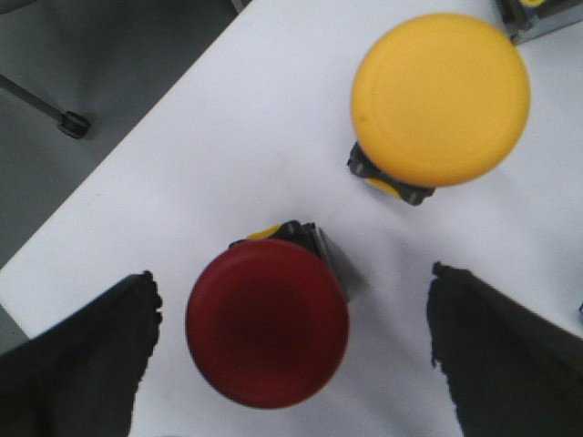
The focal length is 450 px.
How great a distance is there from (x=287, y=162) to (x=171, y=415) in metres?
0.112

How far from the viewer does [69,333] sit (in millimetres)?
80

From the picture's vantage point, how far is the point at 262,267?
0.101m

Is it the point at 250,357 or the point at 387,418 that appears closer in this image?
the point at 250,357

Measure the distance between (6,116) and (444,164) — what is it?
114.5 centimetres

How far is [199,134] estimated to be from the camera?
18.3 cm

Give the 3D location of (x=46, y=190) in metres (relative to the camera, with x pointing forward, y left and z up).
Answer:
(0.991, 0.542, 0.017)

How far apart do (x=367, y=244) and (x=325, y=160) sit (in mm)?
36

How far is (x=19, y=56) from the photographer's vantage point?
1.007 m

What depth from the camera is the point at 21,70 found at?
3.301 feet

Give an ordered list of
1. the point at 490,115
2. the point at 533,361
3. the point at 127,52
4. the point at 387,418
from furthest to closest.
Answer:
1. the point at 127,52
2. the point at 387,418
3. the point at 490,115
4. the point at 533,361

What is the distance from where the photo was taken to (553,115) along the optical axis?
0.165 meters

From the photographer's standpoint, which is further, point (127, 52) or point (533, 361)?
point (127, 52)

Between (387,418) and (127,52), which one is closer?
(387,418)

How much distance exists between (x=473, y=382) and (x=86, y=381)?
7.7 centimetres

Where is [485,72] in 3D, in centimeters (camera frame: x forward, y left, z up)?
(9.6, -4.1, 2.7)

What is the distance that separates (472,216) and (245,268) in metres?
0.102

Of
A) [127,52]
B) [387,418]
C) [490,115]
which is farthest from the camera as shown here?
[127,52]

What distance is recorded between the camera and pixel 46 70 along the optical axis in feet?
3.274

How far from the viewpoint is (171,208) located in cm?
18.4

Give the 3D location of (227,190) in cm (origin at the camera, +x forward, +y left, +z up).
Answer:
(18.1, 2.6, 0.3)

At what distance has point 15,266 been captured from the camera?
19.2 cm

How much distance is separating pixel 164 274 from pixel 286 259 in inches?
3.86
